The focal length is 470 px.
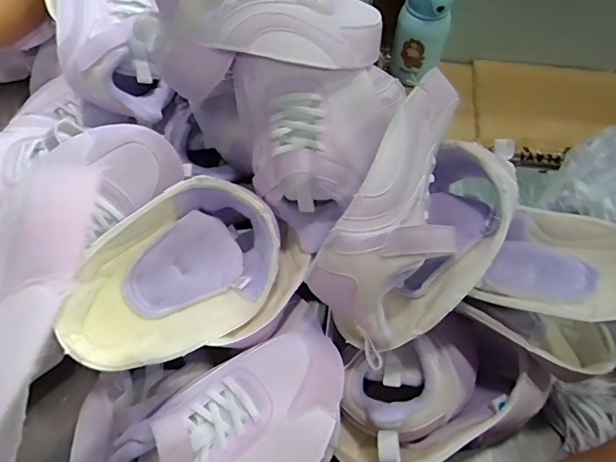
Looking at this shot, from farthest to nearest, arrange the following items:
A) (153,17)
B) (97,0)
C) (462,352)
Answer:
(97,0) → (462,352) → (153,17)

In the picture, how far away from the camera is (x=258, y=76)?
17.62 inches

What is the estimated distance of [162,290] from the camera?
0.464 metres

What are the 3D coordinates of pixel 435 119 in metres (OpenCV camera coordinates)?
(0.109, -0.095, 0.396)

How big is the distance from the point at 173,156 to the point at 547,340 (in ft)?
1.371

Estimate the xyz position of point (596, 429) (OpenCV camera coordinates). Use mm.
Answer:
(292, 201, 470)

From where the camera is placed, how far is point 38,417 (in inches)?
21.98

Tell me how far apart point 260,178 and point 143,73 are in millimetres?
198

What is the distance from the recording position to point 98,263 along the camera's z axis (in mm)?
443

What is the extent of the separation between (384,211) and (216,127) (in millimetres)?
250

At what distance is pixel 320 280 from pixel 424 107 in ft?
0.555

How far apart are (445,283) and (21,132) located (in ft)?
1.587

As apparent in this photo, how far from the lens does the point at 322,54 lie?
1.372 feet

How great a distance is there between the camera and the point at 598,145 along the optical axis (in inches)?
21.96

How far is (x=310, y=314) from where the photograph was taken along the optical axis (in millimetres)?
467

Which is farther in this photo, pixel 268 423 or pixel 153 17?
pixel 153 17

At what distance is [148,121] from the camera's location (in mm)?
536

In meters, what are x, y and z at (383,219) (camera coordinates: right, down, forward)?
(0.059, -0.009, 0.364)

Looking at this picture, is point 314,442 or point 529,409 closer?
point 314,442

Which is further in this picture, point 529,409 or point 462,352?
point 462,352

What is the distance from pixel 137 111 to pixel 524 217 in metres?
0.443

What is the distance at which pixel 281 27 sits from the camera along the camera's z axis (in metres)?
0.403

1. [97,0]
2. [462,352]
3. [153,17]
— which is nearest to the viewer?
[153,17]
